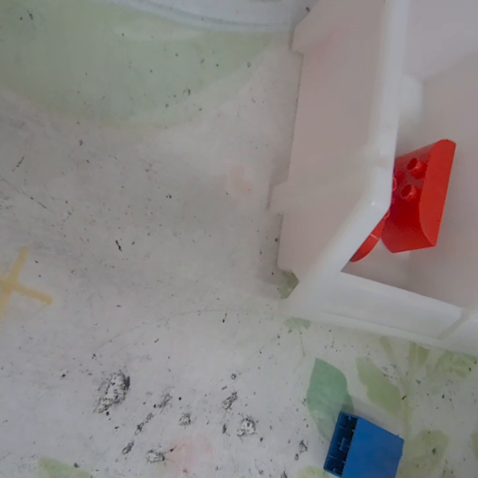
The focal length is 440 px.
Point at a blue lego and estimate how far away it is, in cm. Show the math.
Position in the image: (366, 450)
Edges: (332, 441), (397, 467)
Size in pixels = √((397 − 332)² + (467 − 441)²) = 70 px
Real size ≈ 3.8 cm
Depth = focal length × real size ÷ size in pixels = 440 × 3.8 ÷ 70 = 23.9 cm
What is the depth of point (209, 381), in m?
0.21
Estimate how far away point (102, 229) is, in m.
0.19
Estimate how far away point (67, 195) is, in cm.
18.3
